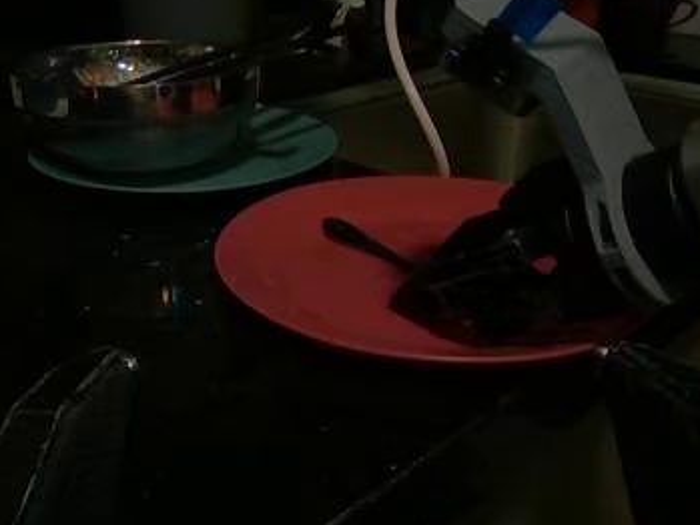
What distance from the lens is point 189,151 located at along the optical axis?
1.731 feet

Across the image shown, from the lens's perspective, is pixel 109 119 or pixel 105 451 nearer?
pixel 105 451

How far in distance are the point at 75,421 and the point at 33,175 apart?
1.700 ft

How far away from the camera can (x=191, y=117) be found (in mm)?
513

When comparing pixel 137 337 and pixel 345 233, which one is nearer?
pixel 137 337

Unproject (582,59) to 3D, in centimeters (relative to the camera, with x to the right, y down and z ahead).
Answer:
(8.8, -7.7, 31.0)

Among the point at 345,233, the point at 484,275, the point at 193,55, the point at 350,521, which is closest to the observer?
the point at 350,521

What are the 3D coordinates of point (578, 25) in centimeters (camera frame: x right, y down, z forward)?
(8.8, -9.2, 31.6)

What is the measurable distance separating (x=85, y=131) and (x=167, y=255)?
11.2cm

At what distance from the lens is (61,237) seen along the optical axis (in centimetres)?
47.0

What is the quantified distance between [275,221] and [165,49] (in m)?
0.232

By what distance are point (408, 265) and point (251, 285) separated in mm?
93

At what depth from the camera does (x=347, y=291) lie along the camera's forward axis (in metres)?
0.410

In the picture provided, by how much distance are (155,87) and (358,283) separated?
182mm

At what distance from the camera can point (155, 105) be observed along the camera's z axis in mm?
492

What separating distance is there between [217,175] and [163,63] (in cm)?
12.0

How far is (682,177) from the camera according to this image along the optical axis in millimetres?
297

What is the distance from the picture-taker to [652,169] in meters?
0.307

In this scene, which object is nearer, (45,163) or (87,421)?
(87,421)

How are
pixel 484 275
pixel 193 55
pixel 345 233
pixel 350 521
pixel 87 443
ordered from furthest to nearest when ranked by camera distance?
pixel 193 55
pixel 345 233
pixel 484 275
pixel 350 521
pixel 87 443

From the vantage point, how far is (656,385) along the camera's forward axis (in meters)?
0.097

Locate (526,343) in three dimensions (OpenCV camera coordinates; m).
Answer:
(0.074, 0.034, 0.351)

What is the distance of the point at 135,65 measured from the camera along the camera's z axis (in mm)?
605
